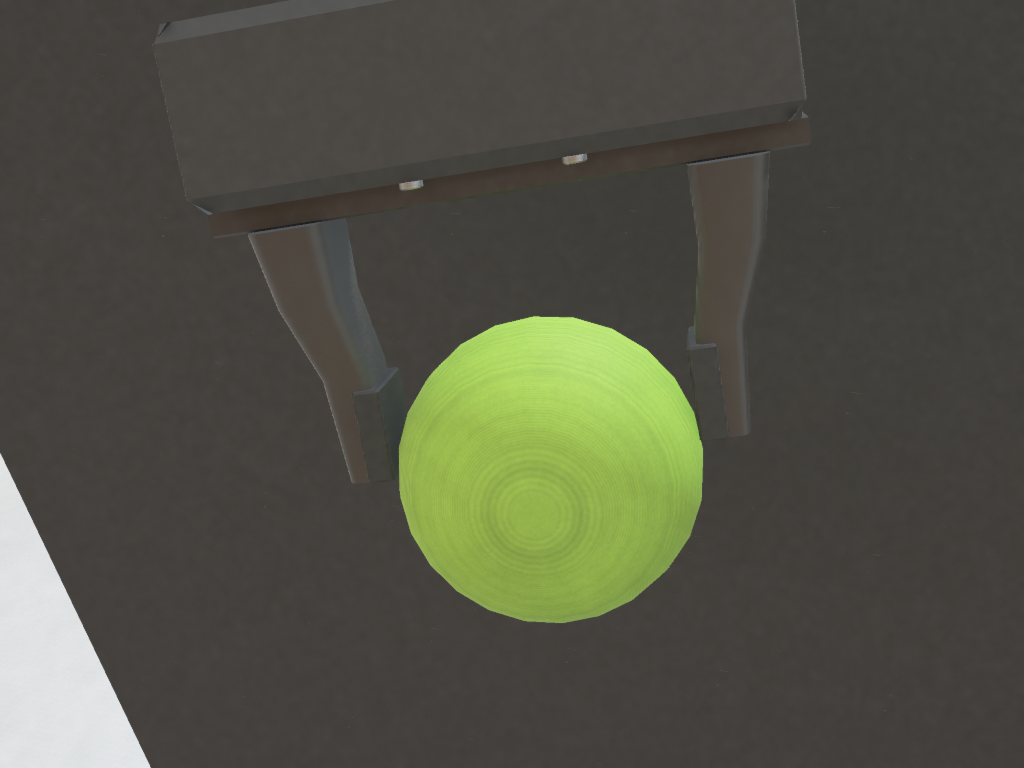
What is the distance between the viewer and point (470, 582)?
297 millimetres

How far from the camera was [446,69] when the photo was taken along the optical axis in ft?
0.919

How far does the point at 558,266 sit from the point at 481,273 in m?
0.029

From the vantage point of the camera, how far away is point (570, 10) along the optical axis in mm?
274

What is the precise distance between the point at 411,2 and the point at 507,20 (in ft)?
0.063

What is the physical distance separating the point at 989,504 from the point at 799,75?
0.696 ft

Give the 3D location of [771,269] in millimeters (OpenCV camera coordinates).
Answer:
(77, -34, 426)

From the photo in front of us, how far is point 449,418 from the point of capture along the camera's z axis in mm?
291

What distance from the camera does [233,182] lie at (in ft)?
0.956

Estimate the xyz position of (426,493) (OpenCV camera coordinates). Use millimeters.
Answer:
(-18, 23, 294)

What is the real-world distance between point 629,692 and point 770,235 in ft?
0.706

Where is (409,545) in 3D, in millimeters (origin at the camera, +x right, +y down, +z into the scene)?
(-41, 64, 565)

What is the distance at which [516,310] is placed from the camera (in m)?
0.476

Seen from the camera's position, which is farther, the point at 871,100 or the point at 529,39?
the point at 871,100

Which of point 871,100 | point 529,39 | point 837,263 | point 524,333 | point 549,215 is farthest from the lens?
point 549,215

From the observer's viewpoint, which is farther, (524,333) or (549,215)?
(549,215)

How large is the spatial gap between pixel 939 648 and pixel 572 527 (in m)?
0.240

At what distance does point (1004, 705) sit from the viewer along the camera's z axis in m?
0.477

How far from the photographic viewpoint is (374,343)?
32.1 cm

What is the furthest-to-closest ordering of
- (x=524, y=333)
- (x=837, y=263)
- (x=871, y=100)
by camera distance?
1. (x=837, y=263)
2. (x=871, y=100)
3. (x=524, y=333)

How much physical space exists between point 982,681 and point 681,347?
15.3 cm

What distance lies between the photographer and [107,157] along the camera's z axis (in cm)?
52.1

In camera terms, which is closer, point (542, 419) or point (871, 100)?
point (542, 419)
